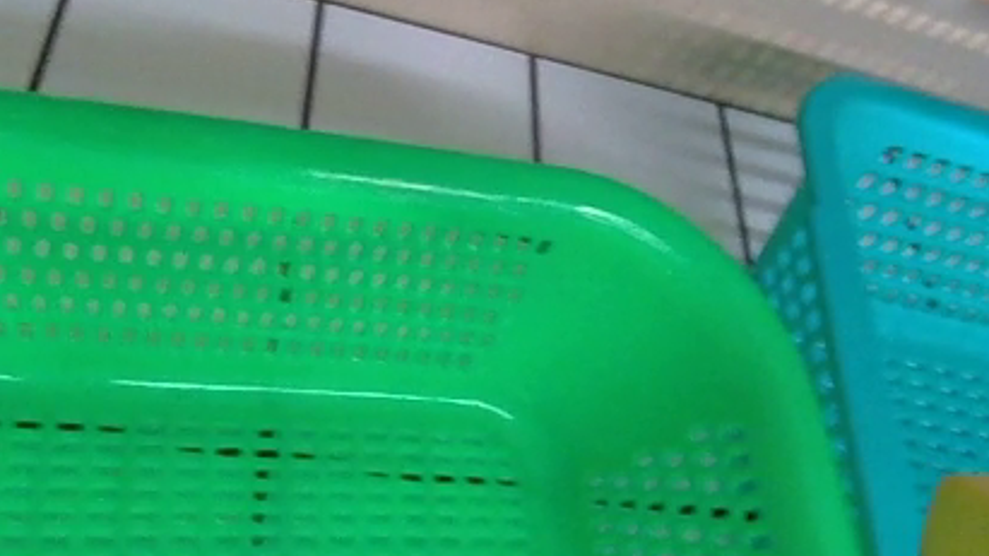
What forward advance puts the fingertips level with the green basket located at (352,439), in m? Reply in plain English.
Roughly 0.167 m.
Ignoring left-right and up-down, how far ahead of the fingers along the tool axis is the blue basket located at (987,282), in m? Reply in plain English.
About 0.269 m along the axis.
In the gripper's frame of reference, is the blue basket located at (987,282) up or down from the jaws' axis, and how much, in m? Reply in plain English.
The up/down offset of the blue basket located at (987,282) from the tool axis, in gripper coordinates, is 0.146 m down.
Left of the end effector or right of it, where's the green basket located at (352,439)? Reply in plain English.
For the green basket located at (352,439), it's left.
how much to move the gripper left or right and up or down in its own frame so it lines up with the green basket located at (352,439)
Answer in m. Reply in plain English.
Aligning the claw with the green basket located at (352,439) in the end effector's frame takes 0.029 m left and 0.140 m down.
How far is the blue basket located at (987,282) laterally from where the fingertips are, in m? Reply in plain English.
For the blue basket located at (987,282): 0.230 m right.
